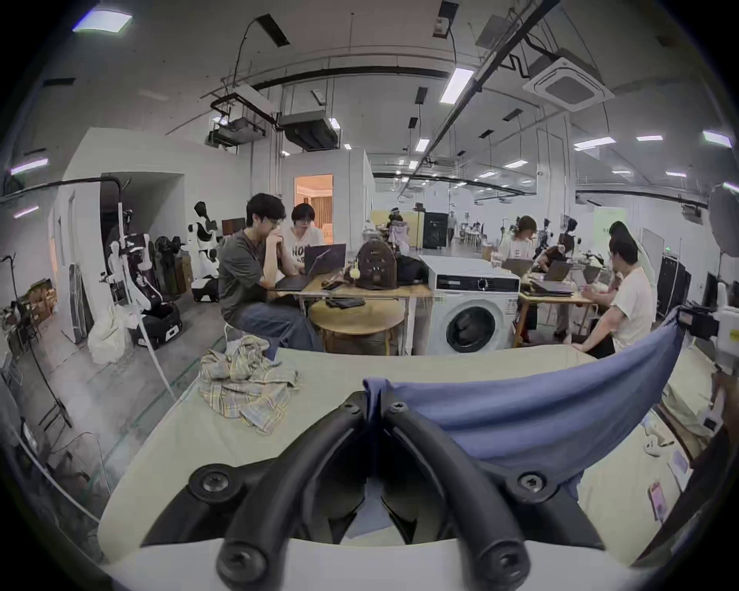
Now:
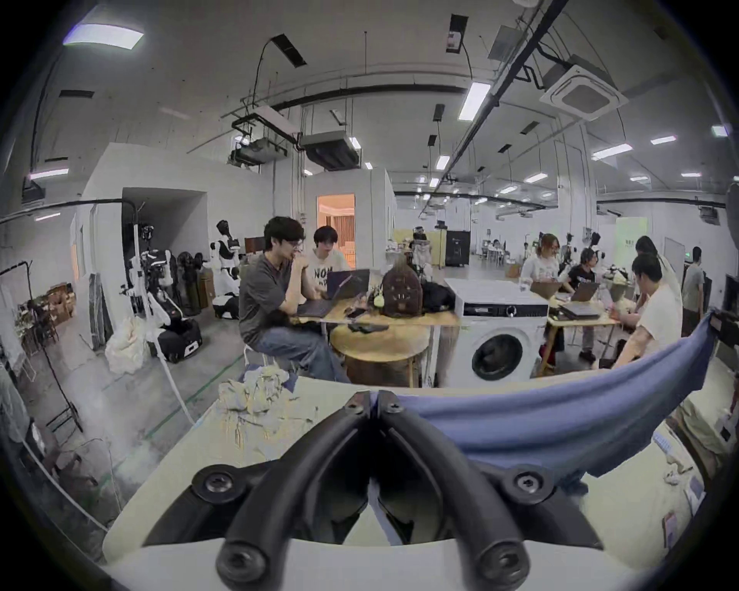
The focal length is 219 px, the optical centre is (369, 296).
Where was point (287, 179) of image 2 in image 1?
[265, 160]
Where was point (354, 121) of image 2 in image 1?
[334, 102]
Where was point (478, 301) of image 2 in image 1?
[450, 274]
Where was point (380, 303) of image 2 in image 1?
[356, 275]
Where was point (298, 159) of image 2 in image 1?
[277, 140]
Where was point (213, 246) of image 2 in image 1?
[190, 228]
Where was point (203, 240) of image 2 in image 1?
[180, 223]
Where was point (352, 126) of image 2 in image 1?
[332, 106]
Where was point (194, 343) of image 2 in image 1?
[175, 327]
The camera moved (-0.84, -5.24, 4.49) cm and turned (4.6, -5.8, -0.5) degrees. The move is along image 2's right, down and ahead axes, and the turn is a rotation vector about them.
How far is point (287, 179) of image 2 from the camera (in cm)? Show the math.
In image 1: (265, 160)
Lens distortion: too large to triangulate
Estimated depth ≈ 500.8 cm
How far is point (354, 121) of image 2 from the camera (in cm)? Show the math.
In image 1: (334, 102)
Lens distortion: too large to triangulate
Estimated depth ≈ 496.1 cm
